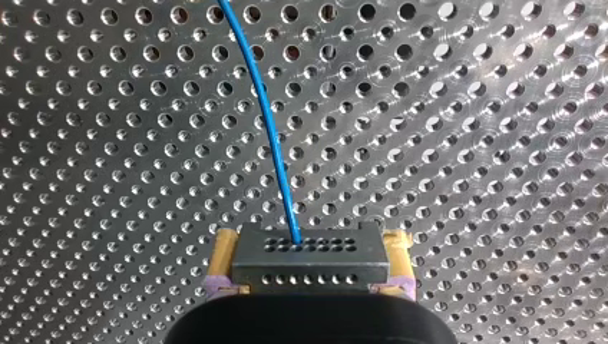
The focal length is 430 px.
Would the connector at (314, 247) be farther from the viewpoint than the spot at pixel (98, 26)?
no

please estimate depth for the spot at pixel (271, 271)
11.1 cm

Length of the straight line joining the spot at pixel (549, 40) and the connector at (314, 247)?
18.2 cm

depth of the spot at pixel (182, 132)
27.1 cm

Distance of the spot at pixel (65, 254) from the lens?
33.0 cm

Looking at this photo, what's the depth of the spot at pixel (198, 106)?
25.8 cm

The spot at pixel (549, 40) — depth?
21.8 cm

